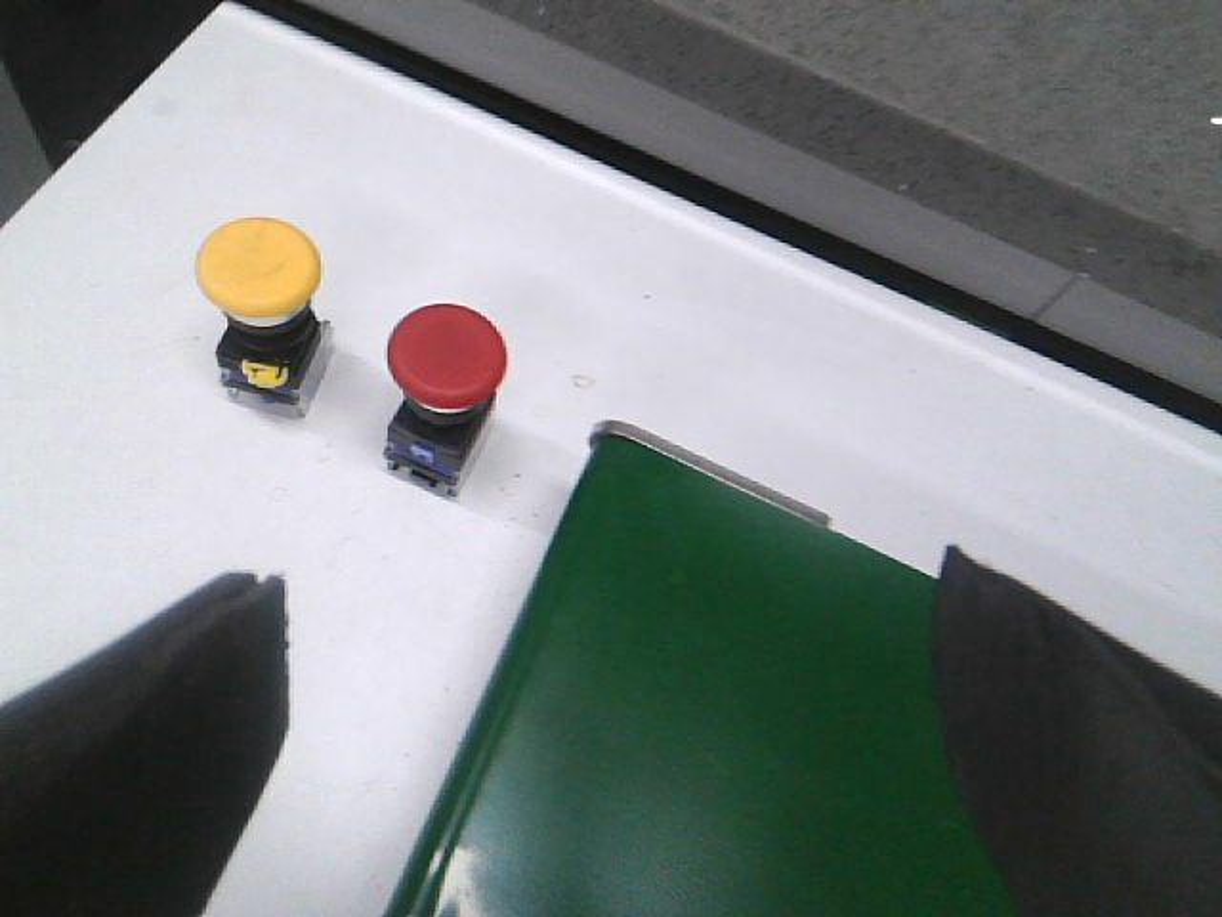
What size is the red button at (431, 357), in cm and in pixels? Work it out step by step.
Real span ≈ 3.7 cm
Edge pixels: (388, 357), (506, 357)
Apparent span = 506 - 388 = 118 px
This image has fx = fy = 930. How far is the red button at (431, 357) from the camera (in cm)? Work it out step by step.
Depth = focal length · real span / apparent span = 930 · 3.7 / 118 = 29.2 cm
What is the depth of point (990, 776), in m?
0.09
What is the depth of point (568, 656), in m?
0.27
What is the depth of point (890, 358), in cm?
42.5
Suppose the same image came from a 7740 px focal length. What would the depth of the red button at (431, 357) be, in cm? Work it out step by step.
Depth = focal length · real span / apparent span = 7740 · 3.7 / 118 = 242.7 cm
